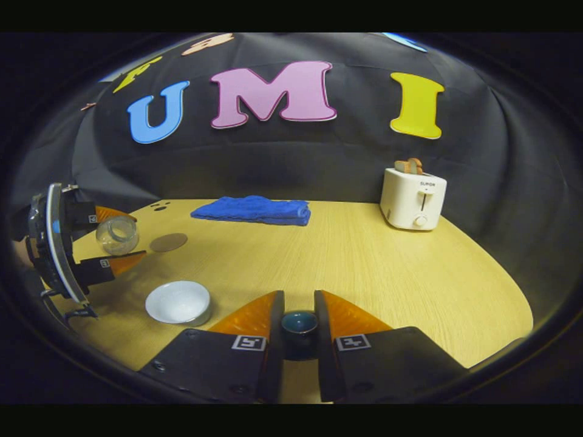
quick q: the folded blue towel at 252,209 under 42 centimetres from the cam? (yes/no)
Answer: No.
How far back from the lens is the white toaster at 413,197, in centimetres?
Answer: 38.4
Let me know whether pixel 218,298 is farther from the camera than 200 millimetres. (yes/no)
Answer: Yes.
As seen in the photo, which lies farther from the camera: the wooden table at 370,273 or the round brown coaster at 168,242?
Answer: round brown coaster
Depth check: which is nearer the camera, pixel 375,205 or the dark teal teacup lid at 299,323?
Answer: dark teal teacup lid at 299,323
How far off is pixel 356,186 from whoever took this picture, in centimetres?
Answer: 59.3
